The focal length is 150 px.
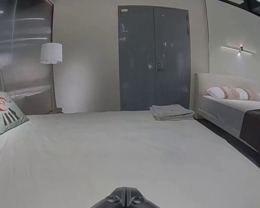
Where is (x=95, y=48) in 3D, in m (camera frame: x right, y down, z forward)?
(-0.669, -1.125, 2.779)

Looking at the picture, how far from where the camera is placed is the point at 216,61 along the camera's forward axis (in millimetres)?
2820

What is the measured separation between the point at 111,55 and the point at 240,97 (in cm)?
262.2

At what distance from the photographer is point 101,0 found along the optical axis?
102.61 inches

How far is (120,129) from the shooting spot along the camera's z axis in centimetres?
88.5

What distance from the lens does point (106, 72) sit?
9.398 ft

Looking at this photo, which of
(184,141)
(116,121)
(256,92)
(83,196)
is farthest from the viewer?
(256,92)

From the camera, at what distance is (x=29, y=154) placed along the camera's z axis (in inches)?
22.24

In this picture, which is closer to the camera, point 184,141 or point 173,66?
point 184,141

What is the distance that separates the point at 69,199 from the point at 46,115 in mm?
1194

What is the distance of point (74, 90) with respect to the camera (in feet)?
9.496

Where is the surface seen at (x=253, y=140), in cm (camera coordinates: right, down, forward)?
(136.7, 34.4, 122.7)

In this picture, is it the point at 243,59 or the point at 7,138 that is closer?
the point at 7,138

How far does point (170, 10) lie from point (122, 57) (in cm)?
146.7

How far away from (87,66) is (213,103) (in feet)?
7.920

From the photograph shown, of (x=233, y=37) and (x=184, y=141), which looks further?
(x=233, y=37)

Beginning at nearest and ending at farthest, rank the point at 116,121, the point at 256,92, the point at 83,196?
the point at 83,196
the point at 116,121
the point at 256,92

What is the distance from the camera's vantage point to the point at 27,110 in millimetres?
1915

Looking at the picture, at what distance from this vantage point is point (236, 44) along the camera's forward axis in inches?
107.71

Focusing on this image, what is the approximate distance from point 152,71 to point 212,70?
1334mm

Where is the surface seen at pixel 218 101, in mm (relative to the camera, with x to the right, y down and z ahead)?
(1429, -79, 2126)

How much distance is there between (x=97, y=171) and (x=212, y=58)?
10.713 feet

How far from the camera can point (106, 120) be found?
3.546 feet
